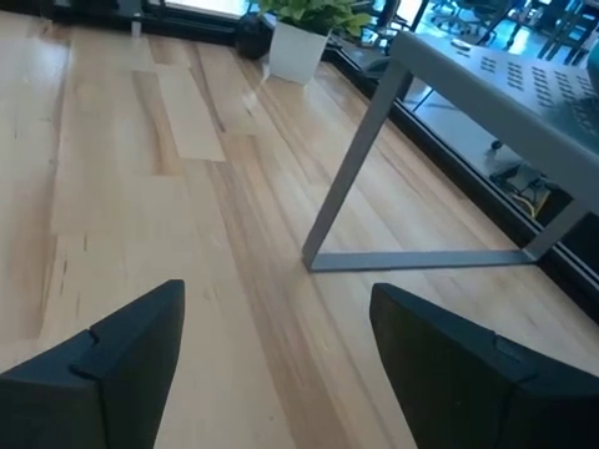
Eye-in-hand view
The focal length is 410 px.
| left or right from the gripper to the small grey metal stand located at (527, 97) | Right. |
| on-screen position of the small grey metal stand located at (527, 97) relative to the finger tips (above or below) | Above. |
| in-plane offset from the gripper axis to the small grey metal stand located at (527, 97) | Right 8.6 centimeters and up 4.8 centimeters. |
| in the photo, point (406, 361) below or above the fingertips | Below. |
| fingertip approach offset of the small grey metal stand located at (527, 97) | 5.2 centimeters. |
